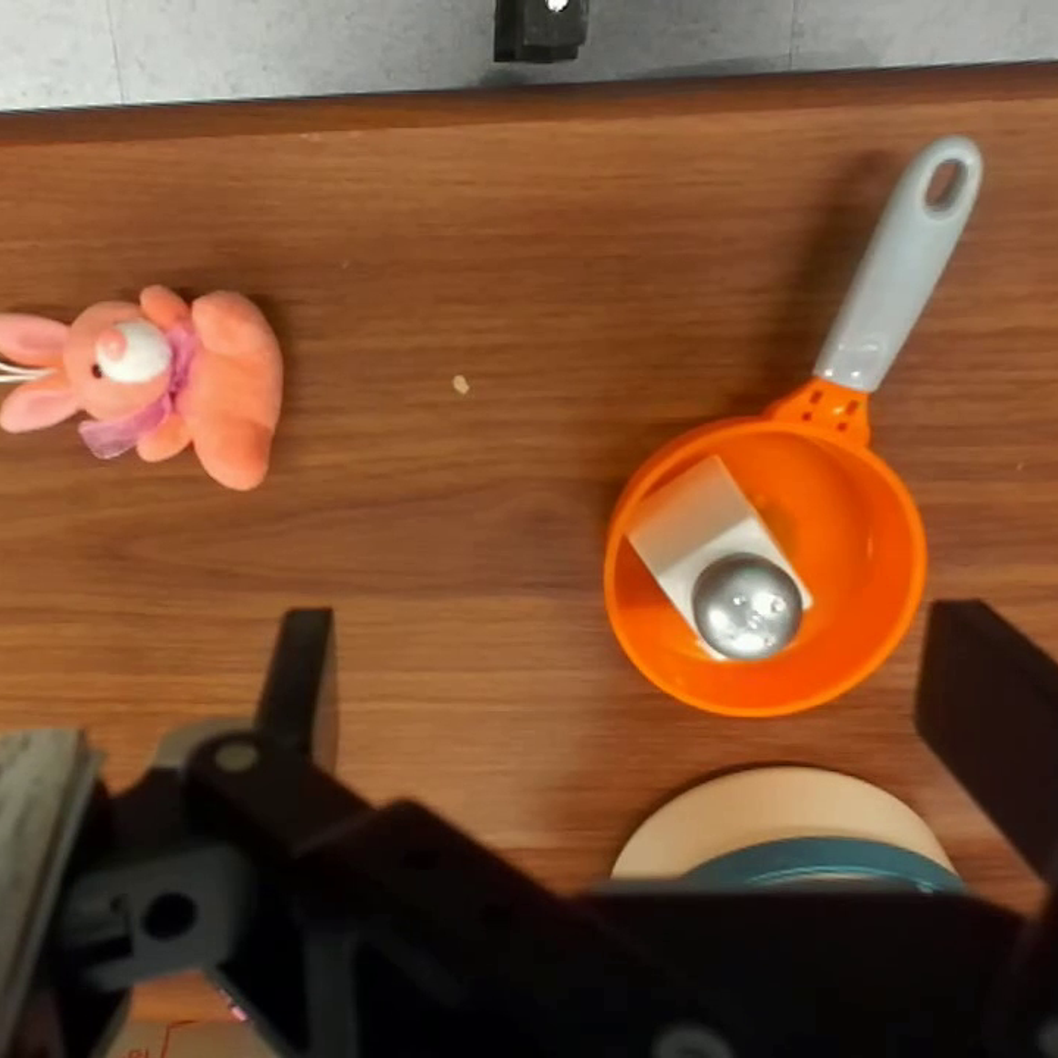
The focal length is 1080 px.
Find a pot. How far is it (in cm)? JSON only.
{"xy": [778, 810], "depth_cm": 34.7}
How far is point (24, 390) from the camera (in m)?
0.306
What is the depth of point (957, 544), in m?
0.323
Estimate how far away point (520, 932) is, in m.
0.082
